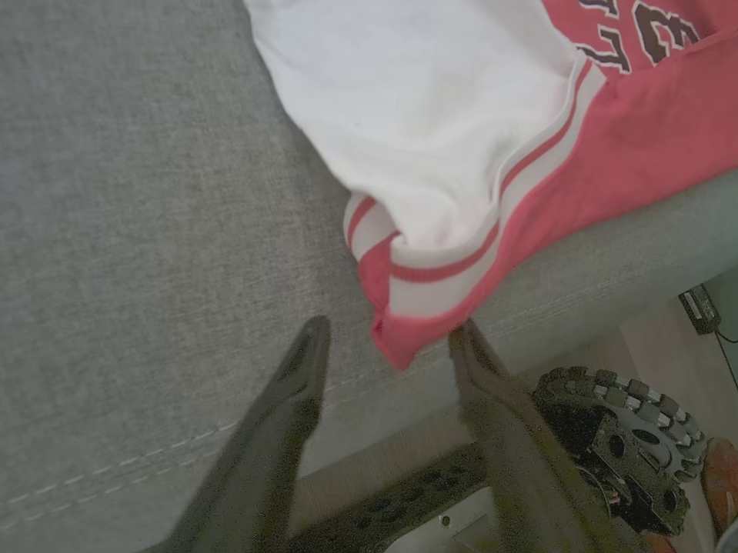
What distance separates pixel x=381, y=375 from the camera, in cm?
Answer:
12.8 centimetres.
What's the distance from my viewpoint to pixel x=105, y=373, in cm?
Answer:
9.5 centimetres.
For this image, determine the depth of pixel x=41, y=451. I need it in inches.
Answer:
3.4 inches.
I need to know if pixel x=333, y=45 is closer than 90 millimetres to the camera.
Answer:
No.
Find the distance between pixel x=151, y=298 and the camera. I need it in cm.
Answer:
10.0 centimetres.
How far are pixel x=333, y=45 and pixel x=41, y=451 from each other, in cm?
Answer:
14.0 centimetres.
